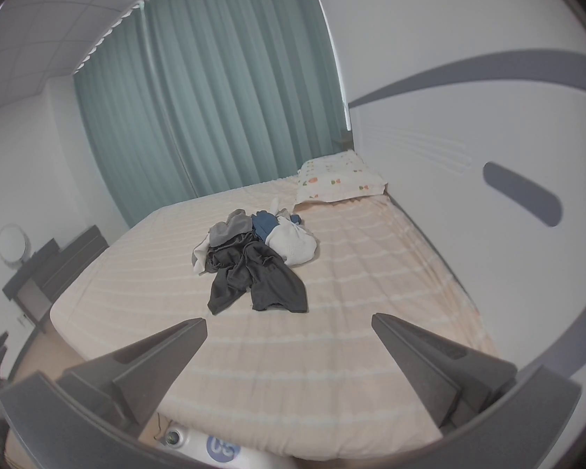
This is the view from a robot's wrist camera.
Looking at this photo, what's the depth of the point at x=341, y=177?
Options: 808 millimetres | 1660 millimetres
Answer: 808 millimetres
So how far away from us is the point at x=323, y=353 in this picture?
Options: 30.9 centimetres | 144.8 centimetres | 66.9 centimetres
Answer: 30.9 centimetres
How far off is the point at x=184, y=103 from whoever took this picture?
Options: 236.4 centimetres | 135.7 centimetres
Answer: 135.7 centimetres
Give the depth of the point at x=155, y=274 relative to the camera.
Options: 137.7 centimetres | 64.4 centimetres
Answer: 64.4 centimetres
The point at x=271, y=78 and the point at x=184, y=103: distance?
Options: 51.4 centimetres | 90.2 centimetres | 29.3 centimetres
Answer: 90.2 centimetres
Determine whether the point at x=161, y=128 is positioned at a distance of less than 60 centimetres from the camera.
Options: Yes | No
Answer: No
